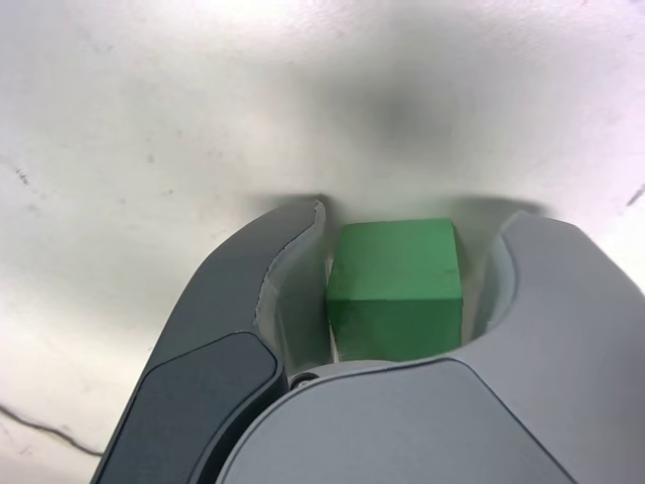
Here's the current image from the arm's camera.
(1) Checking: how far is pixel 188,237 from my camera right now (cm)?
Solution: ~16.7cm
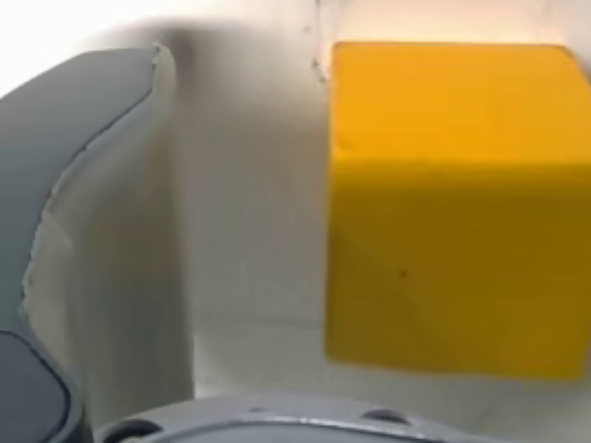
(2) Checking: how far is pixel 486,179 from my camera right now (cm)?
Solution: ~12.2cm
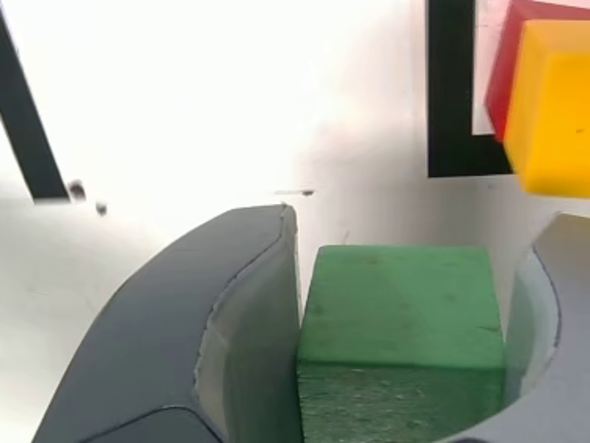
(3) Checking: how far is pixel 220,126 from my camera right now (cm)?
Solution: ~26.8cm
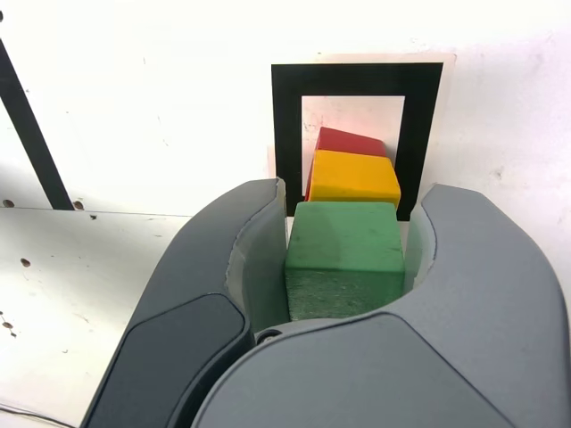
(4) Checking: how far is pixel 88,270 from my camera right now (cm)?
Solution: ~32.2cm
